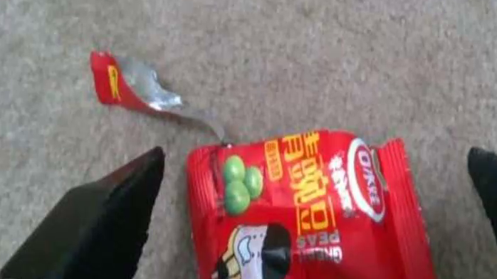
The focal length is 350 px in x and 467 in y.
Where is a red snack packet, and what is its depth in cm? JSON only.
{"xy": [305, 225], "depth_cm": 10.8}
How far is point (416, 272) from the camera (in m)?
0.109
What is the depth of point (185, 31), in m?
0.154
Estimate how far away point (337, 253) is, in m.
0.107
